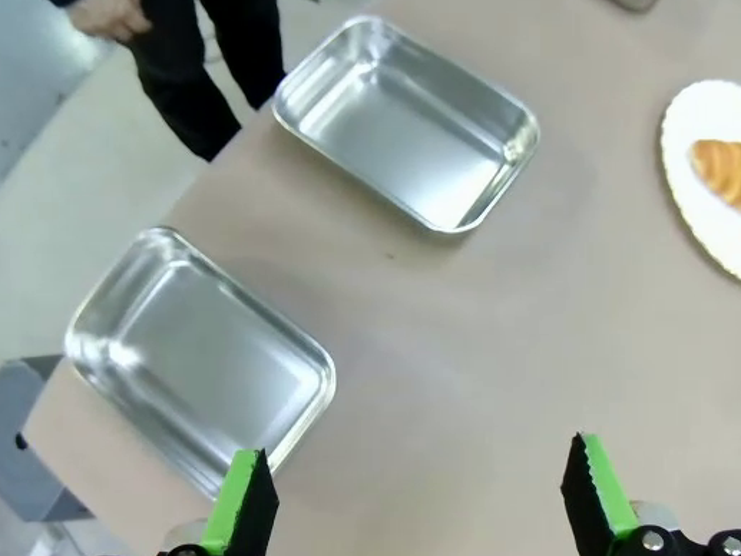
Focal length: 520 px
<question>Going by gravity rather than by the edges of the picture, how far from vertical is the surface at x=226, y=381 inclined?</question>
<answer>About 88°.</answer>
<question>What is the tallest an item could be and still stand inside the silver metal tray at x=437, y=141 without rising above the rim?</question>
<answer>About 5cm.</answer>
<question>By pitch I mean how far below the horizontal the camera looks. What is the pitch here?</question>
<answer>About 77°.</answer>
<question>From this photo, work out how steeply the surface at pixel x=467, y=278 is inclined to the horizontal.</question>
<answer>About 0°.</answer>
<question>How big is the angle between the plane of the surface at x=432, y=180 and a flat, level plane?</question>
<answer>About 3°.</answer>
